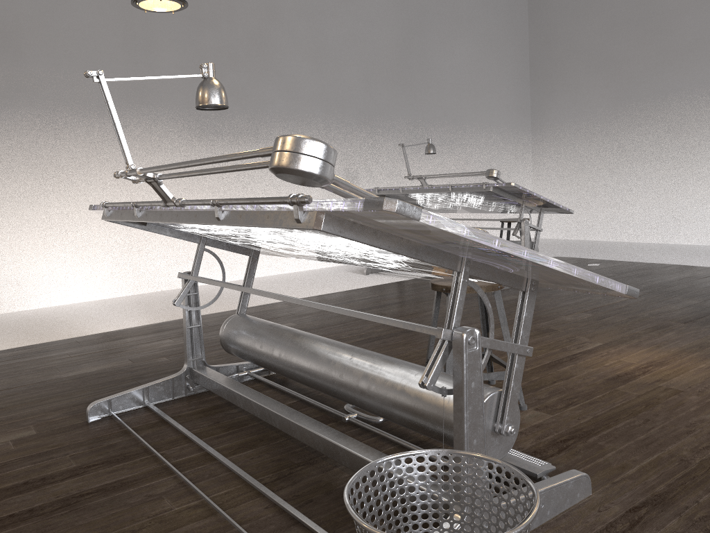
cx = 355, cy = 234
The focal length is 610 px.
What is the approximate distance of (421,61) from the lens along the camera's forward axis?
8.19m

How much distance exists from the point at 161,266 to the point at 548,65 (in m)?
6.46

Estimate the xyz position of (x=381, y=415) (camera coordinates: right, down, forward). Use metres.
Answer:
(0.08, 0.58, 1.97)

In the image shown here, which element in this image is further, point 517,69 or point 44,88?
point 517,69

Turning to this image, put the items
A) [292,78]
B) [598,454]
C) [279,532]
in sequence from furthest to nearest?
[292,78], [598,454], [279,532]

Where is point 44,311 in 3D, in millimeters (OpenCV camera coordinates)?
(-2670, 667, 5283)

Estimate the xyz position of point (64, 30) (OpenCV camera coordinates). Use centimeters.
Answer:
(-262, -184, 553)

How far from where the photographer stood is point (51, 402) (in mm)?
2865

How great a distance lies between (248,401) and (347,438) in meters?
0.58

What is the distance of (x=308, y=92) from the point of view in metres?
7.12

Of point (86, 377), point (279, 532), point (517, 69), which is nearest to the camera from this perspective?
point (279, 532)

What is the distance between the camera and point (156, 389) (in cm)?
279

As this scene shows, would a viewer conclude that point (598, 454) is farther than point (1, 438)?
No

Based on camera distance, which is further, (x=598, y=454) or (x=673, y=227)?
(x=673, y=227)

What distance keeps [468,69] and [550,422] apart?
281 inches

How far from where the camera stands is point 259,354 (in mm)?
2560

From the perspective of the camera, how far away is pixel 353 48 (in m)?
7.49

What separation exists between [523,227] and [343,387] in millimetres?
3715

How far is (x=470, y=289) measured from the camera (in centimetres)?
246

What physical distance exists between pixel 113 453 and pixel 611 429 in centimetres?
184

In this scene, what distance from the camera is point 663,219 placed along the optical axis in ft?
26.6

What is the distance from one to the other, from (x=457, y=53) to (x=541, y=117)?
6.01ft

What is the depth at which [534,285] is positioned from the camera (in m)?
1.70
